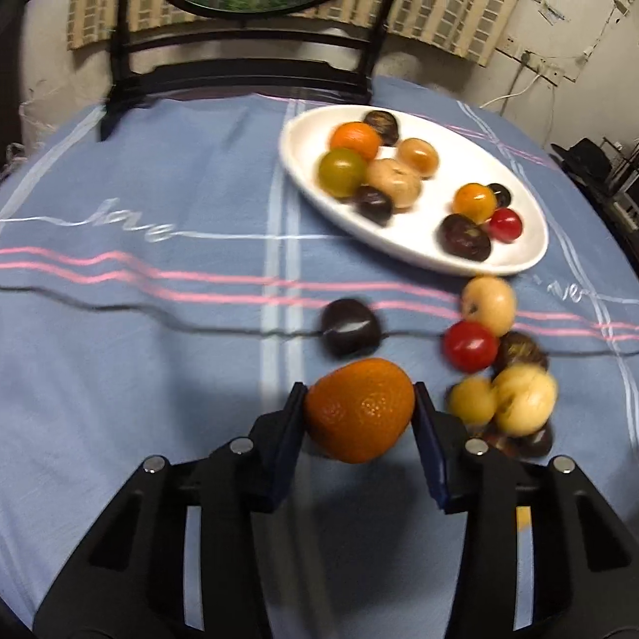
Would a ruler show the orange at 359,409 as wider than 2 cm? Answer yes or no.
yes
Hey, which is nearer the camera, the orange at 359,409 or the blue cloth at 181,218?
I'd say the orange.
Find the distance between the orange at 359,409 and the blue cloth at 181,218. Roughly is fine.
Somewhere around 18 cm.
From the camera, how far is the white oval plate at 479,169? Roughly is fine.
That's 30 cm.
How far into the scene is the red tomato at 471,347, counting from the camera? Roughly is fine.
I'd say 16 cm.
